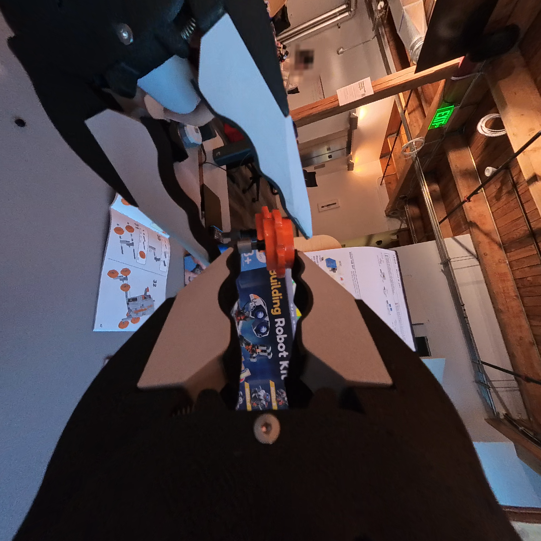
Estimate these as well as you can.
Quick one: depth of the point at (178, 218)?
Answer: 0.121 meters
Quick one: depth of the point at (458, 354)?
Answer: 3.800 meters
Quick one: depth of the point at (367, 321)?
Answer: 0.083 meters
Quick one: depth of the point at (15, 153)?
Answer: 0.249 meters
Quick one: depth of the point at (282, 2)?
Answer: 2.487 meters
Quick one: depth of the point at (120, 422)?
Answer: 0.055 meters
